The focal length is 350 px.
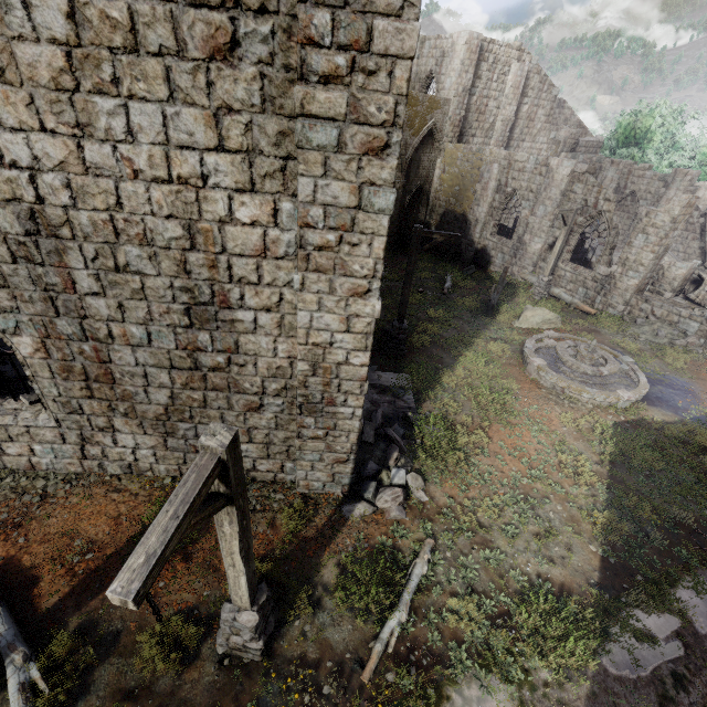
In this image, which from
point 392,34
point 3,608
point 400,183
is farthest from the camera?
point 400,183

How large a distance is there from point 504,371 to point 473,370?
4.16 feet

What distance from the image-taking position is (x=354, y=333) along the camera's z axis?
6012mm

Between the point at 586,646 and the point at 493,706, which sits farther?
the point at 586,646

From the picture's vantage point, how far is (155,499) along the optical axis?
7598 millimetres

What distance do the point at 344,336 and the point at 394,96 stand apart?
3383 millimetres

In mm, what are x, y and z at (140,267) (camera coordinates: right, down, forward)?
(-3435, -1383, 5711)

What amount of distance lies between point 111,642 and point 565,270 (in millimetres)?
23417

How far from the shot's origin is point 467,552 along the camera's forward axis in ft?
24.3

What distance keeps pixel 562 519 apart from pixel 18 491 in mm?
12474

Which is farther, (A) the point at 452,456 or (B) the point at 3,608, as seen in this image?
(A) the point at 452,456

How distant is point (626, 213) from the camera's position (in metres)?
29.0

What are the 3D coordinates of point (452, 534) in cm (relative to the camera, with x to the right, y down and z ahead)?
(216, 395, 772)

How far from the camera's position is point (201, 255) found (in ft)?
18.3

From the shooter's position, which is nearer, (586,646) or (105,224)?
(105,224)

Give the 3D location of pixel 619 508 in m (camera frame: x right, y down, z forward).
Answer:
(6.41, 3.75, 8.53)

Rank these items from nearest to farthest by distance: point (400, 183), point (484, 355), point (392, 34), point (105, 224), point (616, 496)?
point (392, 34)
point (105, 224)
point (616, 496)
point (484, 355)
point (400, 183)

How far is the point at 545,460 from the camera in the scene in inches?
378

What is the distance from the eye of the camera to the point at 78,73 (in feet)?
14.2

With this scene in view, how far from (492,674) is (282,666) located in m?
3.43

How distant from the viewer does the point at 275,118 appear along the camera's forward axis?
4.56 metres

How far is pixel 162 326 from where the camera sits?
6.30 metres

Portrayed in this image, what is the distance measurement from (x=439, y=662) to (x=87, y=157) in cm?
940
